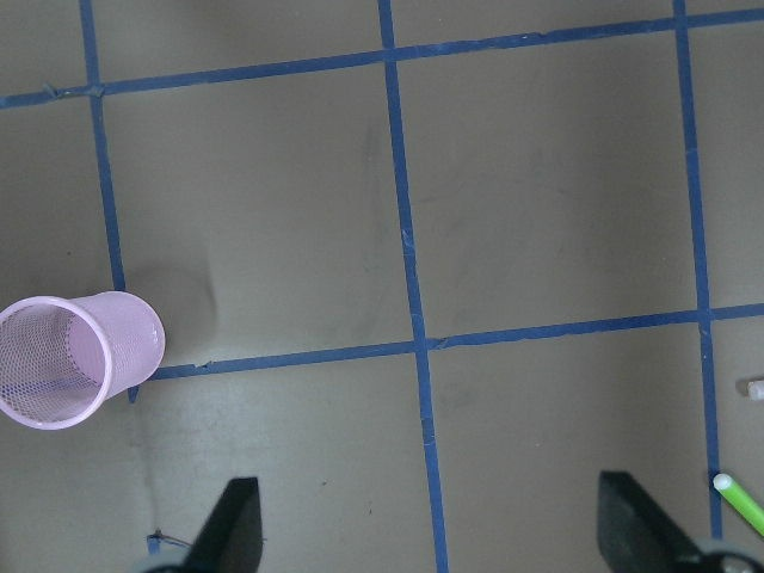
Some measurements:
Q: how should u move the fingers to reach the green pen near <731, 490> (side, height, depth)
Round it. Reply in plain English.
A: My fingers reach the green pen near <731, 490> once I move 0.27 metres to the right, 0.14 metres down and 0.28 metres forward.
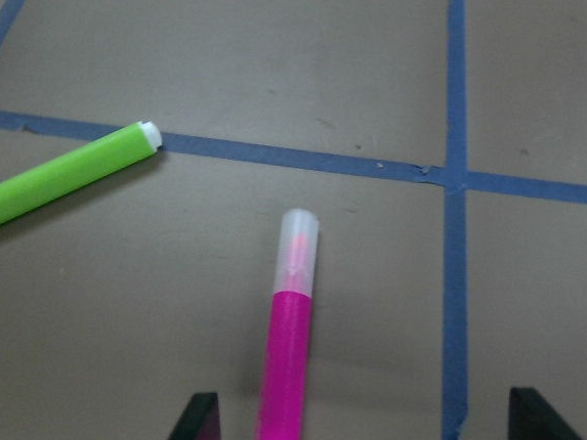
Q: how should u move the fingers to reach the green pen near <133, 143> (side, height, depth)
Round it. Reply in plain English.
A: My fingers reach the green pen near <133, 143> once I move 0.10 metres to the left, 0.09 metres up and 0.06 metres forward.
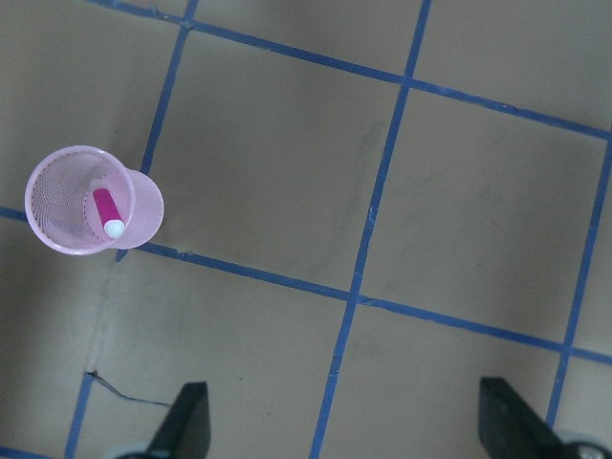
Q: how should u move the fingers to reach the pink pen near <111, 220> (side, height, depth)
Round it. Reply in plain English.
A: My fingers reach the pink pen near <111, 220> once I move 0.17 metres to the left, 0.04 metres up and 0.20 metres forward.
